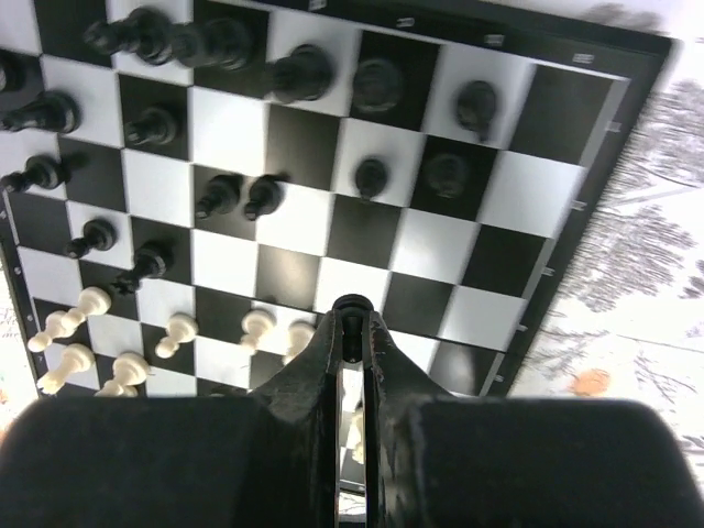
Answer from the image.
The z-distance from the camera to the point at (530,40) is 14.8 centimetres.
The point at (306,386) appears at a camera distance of 8.4 centimetres.
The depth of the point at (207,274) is 21.3 centimetres.
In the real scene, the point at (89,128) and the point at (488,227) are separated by 17.7 centimetres, point to point.
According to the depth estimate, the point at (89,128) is 18.4 centimetres from the camera.
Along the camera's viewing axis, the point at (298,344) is 21.7 centimetres out.
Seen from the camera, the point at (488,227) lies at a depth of 18.3 centimetres.
